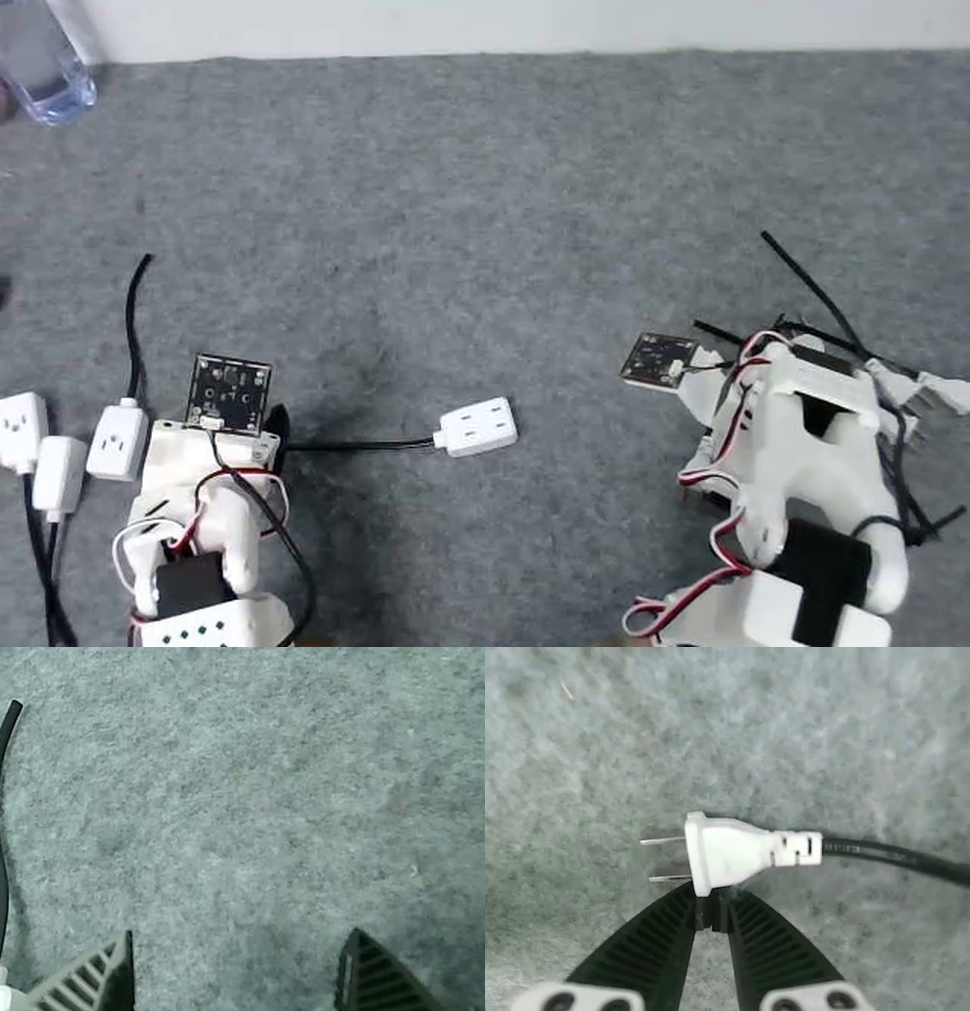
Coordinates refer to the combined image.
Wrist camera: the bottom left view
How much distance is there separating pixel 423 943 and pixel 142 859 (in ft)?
0.32

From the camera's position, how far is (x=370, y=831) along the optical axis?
0.19 metres

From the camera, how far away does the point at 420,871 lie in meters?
0.17

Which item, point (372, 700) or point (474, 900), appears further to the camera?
point (372, 700)

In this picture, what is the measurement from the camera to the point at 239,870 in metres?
0.19

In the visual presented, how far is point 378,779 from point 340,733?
24 millimetres

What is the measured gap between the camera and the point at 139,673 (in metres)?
0.25

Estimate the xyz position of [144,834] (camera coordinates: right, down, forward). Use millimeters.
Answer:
(-36, 2, 207)

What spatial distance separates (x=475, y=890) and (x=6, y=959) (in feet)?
0.51

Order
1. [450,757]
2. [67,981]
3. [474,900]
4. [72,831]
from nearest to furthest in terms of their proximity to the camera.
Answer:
[67,981], [474,900], [450,757], [72,831]

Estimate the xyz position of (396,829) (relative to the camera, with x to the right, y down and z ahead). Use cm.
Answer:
(4.8, 0.0, 18.4)

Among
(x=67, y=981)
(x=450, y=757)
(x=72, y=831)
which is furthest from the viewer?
(x=72, y=831)

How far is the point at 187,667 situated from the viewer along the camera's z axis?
24.2 centimetres

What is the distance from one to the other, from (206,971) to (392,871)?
0.07 m

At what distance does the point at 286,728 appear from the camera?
0.21 metres

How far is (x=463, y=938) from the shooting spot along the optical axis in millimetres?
163

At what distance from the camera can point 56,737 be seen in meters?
0.24

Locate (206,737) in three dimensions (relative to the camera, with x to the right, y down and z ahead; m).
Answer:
(-0.014, -0.036, 0.222)

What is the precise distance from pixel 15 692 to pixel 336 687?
15.2 cm

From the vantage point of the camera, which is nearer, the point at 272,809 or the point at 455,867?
the point at 455,867

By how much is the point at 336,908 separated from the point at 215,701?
100 millimetres

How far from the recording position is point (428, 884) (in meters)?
0.17

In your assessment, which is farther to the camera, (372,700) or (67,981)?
(372,700)
